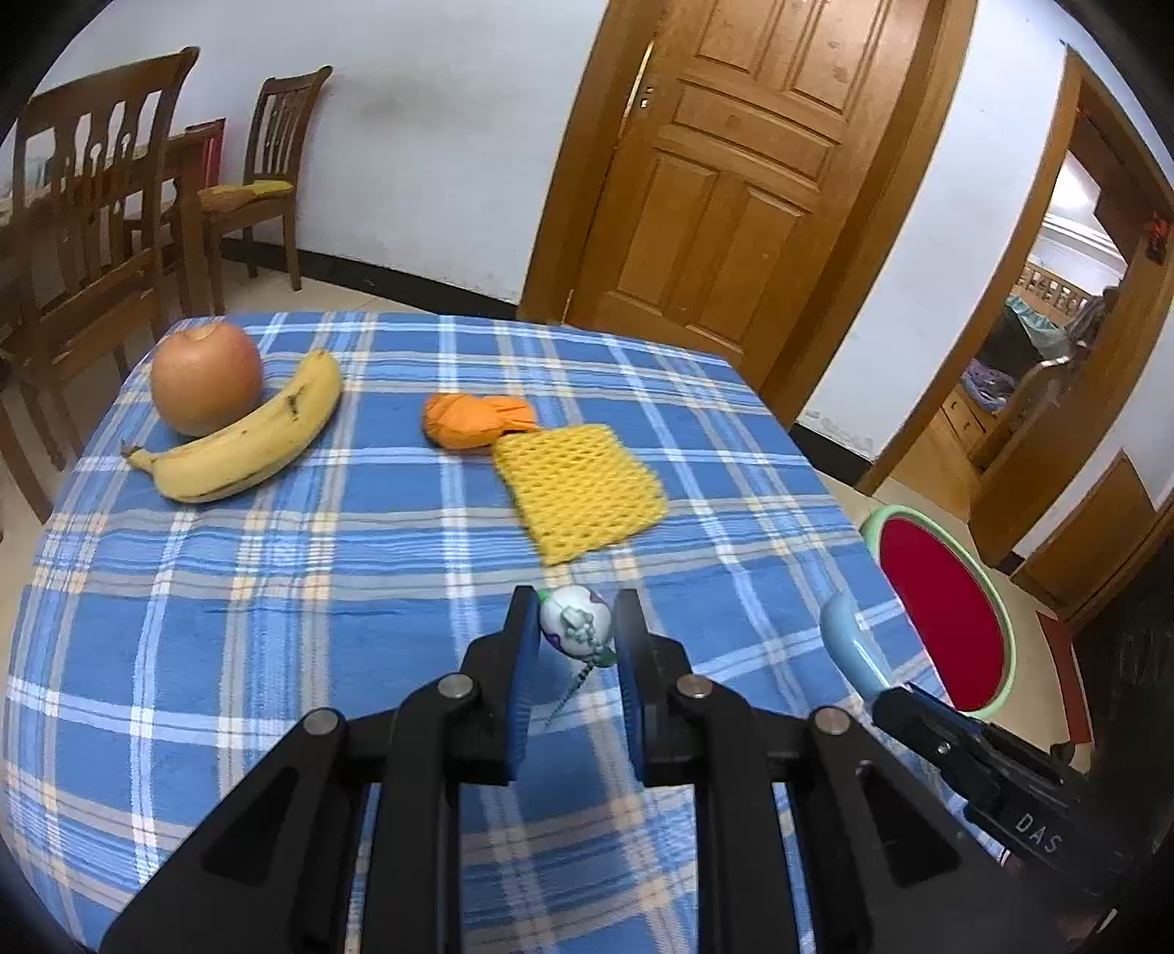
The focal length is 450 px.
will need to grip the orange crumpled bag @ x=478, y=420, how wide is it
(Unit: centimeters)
2.9 cm
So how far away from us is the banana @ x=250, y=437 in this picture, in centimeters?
17.3 cm
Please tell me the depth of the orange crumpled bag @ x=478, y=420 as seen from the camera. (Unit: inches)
9.1 in
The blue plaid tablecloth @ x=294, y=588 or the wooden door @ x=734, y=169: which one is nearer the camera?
the blue plaid tablecloth
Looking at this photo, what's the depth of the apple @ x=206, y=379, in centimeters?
17.0 cm
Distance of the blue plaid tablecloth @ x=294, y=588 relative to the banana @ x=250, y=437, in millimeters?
76 mm
